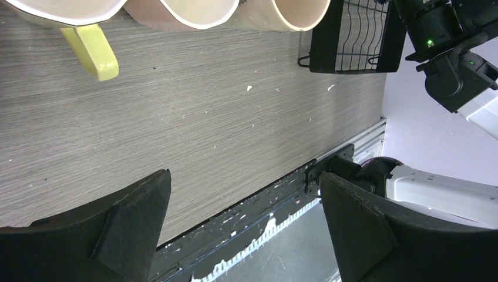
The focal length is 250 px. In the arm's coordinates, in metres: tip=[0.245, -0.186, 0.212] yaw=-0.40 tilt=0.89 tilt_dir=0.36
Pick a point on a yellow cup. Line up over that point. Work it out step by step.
Yellow cup: pixel (85, 37)
Where the gripper would land: (131, 119)
Gap right in the picture: about -0.052 m
Gap up in the picture: about 0.077 m
Picture right, in the arm's axes = (cos(yaw), sin(yaw)) = (cos(-0.40), sin(-0.40)) = (0.921, -0.389)
Picture up, in the arm's axes = (-sin(yaw), cos(yaw)) = (0.389, 0.921)
Move = gap right * picture right + gap up * picture up = -0.052 * (0.921, -0.389) + 0.077 * (0.389, 0.921) = (-0.018, 0.091) m
New position = tip + move = (0.245, -0.186) + (-0.018, 0.091) = (0.227, -0.095) m
Length of the move = sqrt((-0.018)^2 + 0.091^2) = 0.093 m
Lined up to begin with (within 0.02 m)? 0.093 >= 0.02, so no
